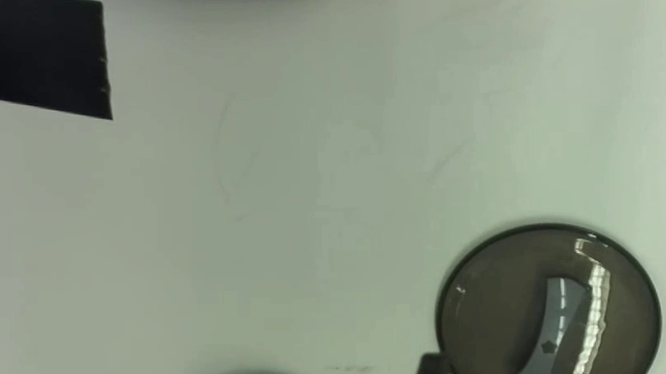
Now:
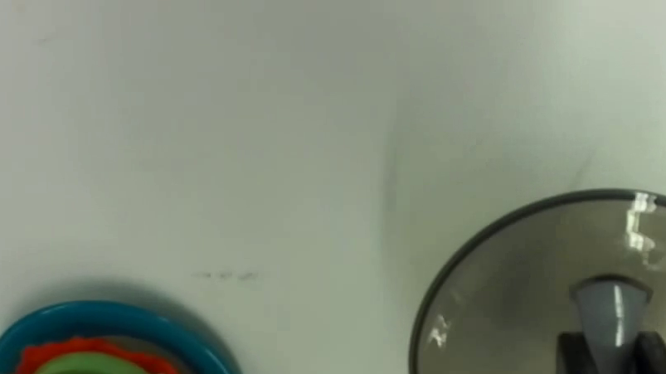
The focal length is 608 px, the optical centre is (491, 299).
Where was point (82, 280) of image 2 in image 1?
[248, 371]
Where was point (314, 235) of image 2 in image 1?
[413, 341]
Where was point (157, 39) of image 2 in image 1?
[314, 217]
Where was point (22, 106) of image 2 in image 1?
[221, 259]
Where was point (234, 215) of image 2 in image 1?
[357, 327]
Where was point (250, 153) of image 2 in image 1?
[371, 287]
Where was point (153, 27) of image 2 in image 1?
[312, 210]
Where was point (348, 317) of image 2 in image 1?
out of view
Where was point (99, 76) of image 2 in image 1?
[273, 240]
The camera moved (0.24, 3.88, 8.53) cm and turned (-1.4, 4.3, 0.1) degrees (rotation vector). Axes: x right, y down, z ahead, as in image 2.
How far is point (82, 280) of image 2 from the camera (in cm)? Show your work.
In image 1: (248, 371)
Lens distortion: small
Without the rotation = (248, 371) rotated by (1.4, -4.3, -0.1) degrees = (194, 359)
Disparity in x = 194 − 82 = 112 px
Pixels from centre = 194 − 491 = -297 px
Depth = (focal length × move right − pixels from centre × move ahead) ÷ disparity = (608 × 0.24 − (-297) × 8.53) ÷ 112 = (145.92 − (-2533.41)) ÷ 112 = 2679.33 ÷ 112 = 23.9 cm
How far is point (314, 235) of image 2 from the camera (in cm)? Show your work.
In image 1: (413, 341)
Lens distortion: small
Without the rotation = (413, 341) rotated by (1.4, -4.3, -0.1) degrees = (366, 327)
Disparity in y = 327 − 235 = 92 px
Pixels from centre = 327 − 299 = 28 px
Depth = (focal length × move down − pixels from centre × move ahead) ÷ disparity = (608 × 3.88 − 28 × 8.53) ÷ 92 = (2359.04 − 238.84) ÷ 92 = 2120.2 ÷ 92 = 23.0 cm
